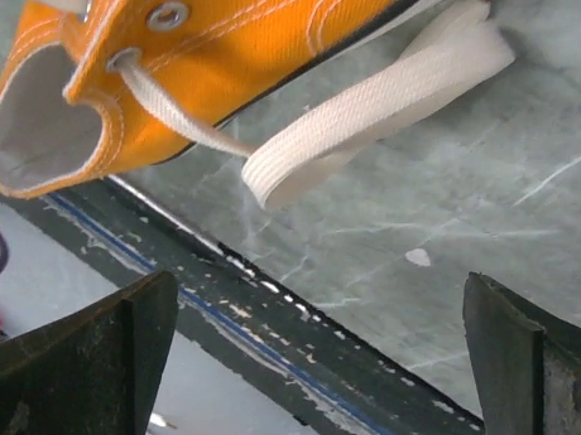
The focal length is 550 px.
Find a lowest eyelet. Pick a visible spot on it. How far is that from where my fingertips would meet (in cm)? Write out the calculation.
Where the fingertips would meet: at (319, 283), depth: about 14.9 cm
Lowest eyelet: at (168, 14), depth: about 12.3 cm
Forward = object depth - fingertip depth = 12.3 - 14.9 = -2.6 cm
Right of the fingertips: about -3.3 cm
Down from the fingertips: about -6.4 cm
Total distance = sqrt(forward^2 + right^2 + down^2) = sqrt((-2.6)^2 + (-3.3)^2 + (-6.4)^2) = 7.7 cm
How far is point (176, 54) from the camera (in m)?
0.13
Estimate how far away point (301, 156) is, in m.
0.13
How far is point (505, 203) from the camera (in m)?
0.17
